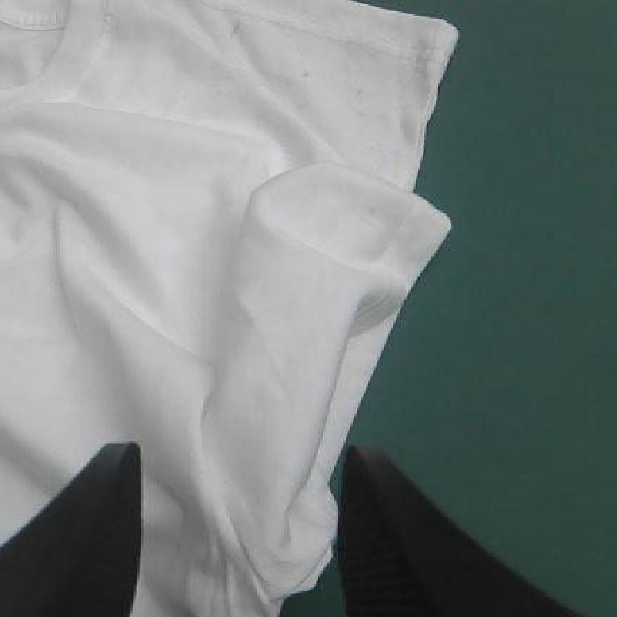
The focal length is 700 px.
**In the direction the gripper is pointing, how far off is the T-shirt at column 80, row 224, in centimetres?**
23

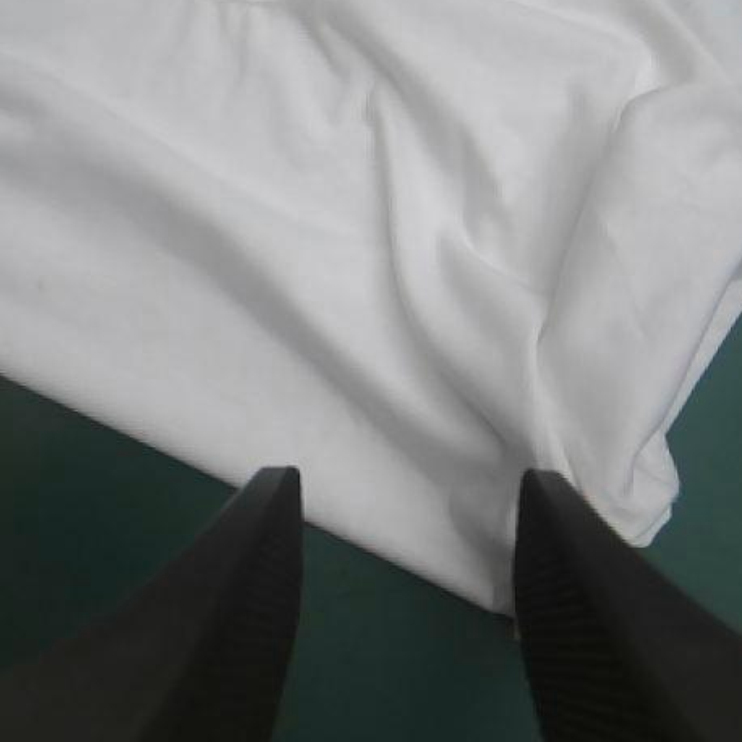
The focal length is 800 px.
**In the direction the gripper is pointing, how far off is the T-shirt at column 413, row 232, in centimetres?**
21

